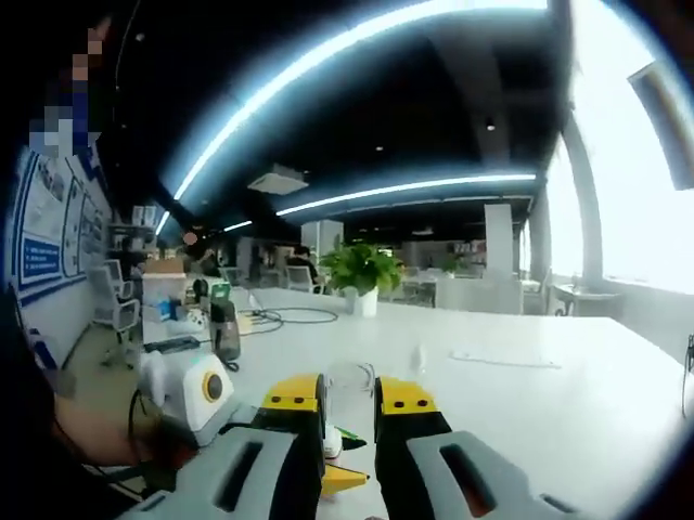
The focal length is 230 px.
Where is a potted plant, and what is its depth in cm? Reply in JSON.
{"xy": [362, 271], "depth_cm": 93.1}
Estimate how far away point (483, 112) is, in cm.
192.2
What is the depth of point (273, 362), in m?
0.47
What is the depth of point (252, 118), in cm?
222.4
